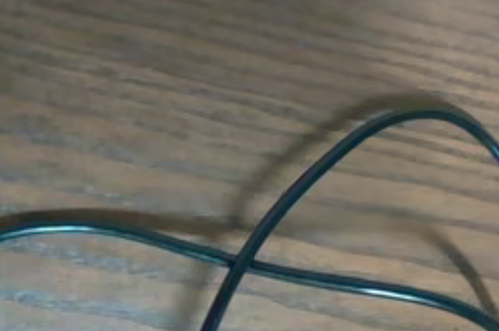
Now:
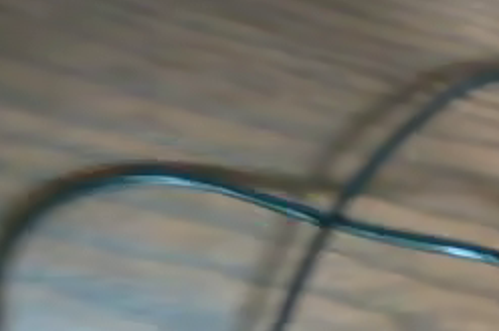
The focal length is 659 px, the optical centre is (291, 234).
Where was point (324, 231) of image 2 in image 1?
[237, 273]
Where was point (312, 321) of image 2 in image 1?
out of view
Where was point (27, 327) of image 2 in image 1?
out of view
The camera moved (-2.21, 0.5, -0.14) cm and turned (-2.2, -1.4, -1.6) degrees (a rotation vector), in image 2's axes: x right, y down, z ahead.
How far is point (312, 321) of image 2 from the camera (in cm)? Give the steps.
In image 1: out of view, so can't triangulate
Estimated depth: about 22.0 cm
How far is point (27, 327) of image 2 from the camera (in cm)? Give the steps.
In image 1: out of view, so can't triangulate
Estimated depth: about 18.9 cm
